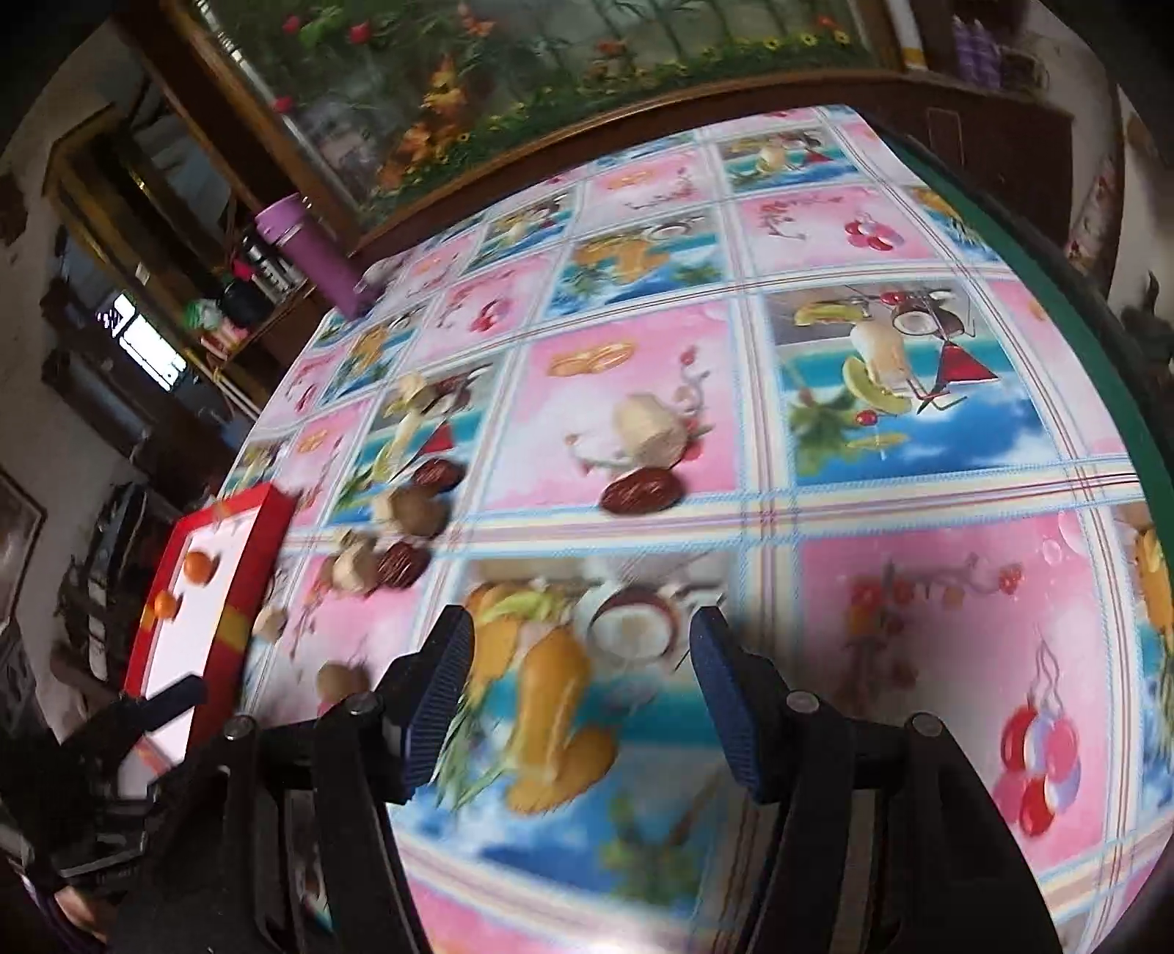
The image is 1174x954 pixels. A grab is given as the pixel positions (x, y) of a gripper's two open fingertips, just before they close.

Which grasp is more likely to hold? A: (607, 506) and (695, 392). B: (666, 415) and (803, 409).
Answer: A

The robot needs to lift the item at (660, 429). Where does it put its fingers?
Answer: [[601, 452], [714, 445]]

